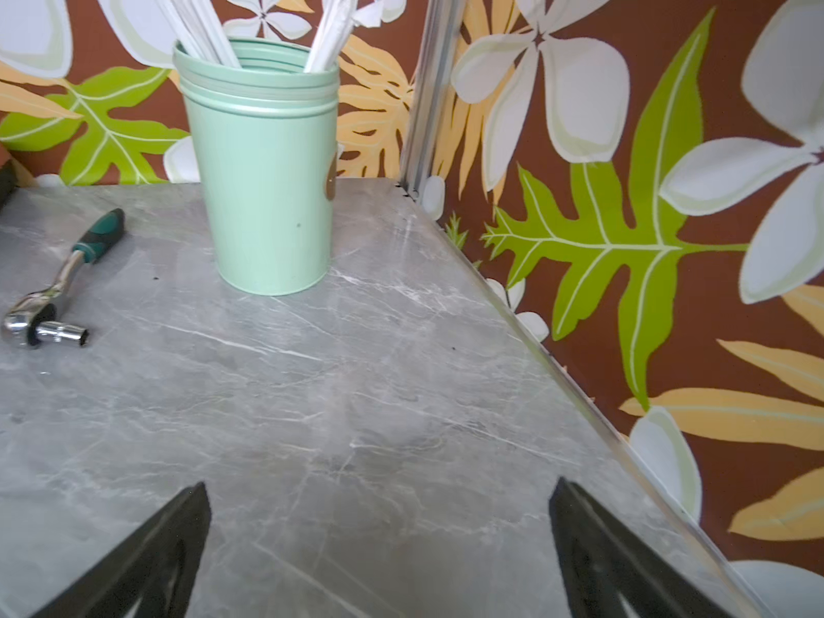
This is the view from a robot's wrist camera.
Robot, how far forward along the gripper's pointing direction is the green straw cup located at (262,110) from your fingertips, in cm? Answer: Estimated 17.2 centimetres.
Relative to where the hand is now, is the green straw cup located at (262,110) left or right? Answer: Confirmed: left.
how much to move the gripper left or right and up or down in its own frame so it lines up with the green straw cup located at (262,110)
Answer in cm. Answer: You'd move 6.8 centimetres to the left and 9.4 centimetres up.
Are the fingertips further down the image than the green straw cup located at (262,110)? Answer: Yes.
